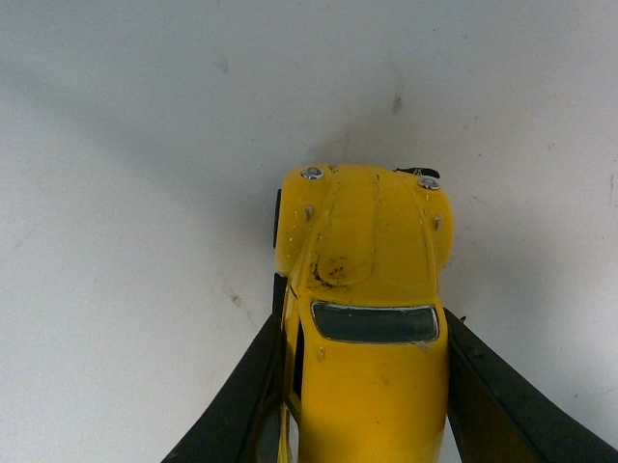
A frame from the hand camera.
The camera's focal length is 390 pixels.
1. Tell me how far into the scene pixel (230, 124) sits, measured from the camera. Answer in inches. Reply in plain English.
From where the picture was taken, pixel (230, 124) is about 4.2 in away.
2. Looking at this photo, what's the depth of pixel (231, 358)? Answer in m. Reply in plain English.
Measured from the camera, pixel (231, 358) is 0.111 m away.
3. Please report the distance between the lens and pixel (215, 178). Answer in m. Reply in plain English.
The camera is separated from pixel (215, 178) by 0.108 m.
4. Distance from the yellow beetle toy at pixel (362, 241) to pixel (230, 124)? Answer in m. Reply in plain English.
Measured point to point, pixel (230, 124) and the yellow beetle toy at pixel (362, 241) are 0.053 m apart.
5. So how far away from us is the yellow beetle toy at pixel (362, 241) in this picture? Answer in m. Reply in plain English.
Relative to the camera, the yellow beetle toy at pixel (362, 241) sits at a depth of 0.083 m.
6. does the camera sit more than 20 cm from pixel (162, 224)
No
